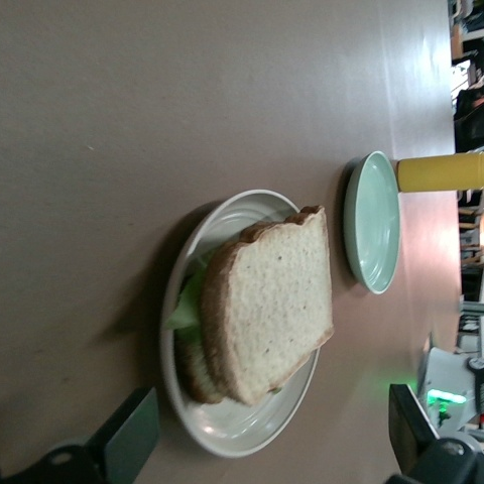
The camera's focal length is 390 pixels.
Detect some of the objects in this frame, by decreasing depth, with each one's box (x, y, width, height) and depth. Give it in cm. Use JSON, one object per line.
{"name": "light green bowl", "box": [344, 151, 56, 143], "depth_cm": 59.4}
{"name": "white plate", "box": [160, 190, 159, 268], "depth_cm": 28.5}
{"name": "sandwich", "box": [168, 207, 166, 198], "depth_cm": 22.1}

